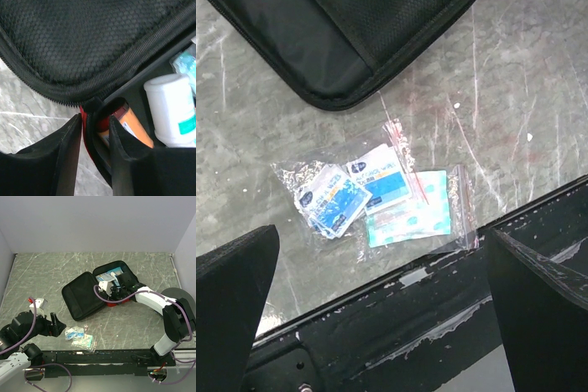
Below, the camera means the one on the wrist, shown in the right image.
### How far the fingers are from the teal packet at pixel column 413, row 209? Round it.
21 centimetres

